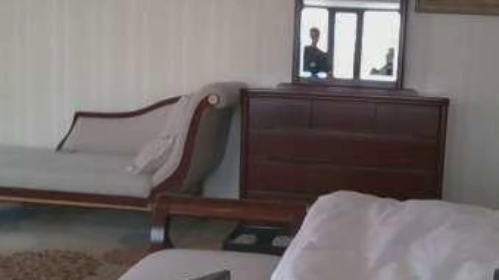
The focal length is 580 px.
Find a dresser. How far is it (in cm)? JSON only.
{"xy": [315, 140], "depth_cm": 323.2}
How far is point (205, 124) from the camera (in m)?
3.065
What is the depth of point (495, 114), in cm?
364.8
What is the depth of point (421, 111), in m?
3.193
